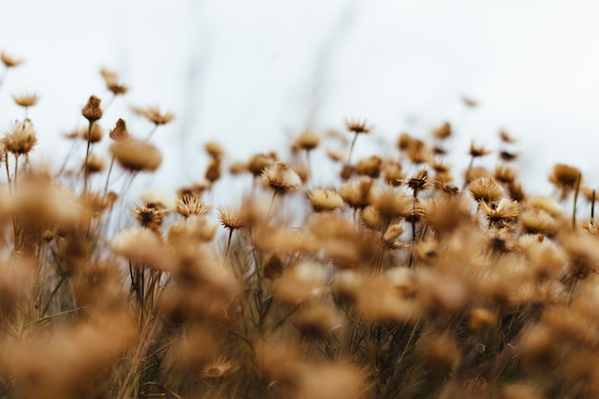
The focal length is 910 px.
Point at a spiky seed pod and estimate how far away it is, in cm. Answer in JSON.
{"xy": [136, 154], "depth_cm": 43.2}
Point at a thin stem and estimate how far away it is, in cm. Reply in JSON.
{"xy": [87, 155], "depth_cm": 51.5}
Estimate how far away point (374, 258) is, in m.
0.492
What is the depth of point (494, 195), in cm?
52.9
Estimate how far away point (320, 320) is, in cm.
47.8
